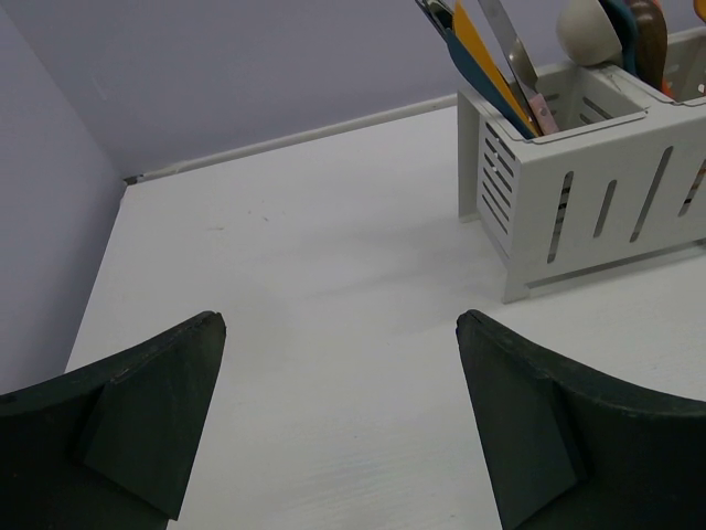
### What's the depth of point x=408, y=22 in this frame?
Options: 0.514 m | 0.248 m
0.514 m

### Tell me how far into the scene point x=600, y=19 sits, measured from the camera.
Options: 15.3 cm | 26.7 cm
26.7 cm

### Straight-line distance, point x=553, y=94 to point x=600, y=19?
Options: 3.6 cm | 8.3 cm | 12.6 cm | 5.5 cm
5.5 cm

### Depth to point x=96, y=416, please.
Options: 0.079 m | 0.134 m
0.079 m

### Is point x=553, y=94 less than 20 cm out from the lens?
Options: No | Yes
No

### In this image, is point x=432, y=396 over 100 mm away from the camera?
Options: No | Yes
Yes

